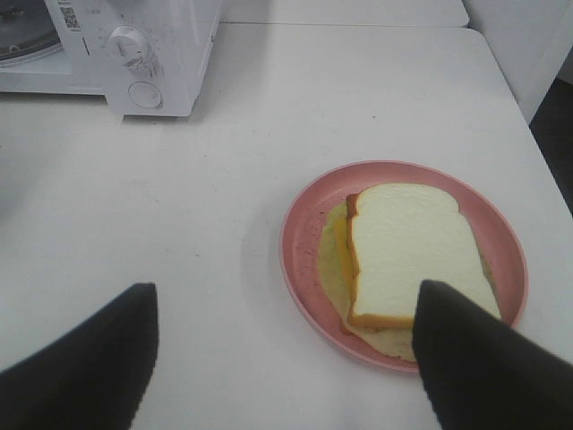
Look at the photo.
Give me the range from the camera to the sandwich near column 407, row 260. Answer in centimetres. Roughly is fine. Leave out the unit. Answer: 36
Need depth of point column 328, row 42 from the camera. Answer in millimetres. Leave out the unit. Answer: 653
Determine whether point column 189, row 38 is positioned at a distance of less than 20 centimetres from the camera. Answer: nope
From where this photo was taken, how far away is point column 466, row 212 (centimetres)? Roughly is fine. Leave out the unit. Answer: 43
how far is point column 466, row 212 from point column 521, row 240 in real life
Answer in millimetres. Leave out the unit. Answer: 58
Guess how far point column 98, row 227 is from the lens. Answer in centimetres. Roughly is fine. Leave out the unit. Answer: 44
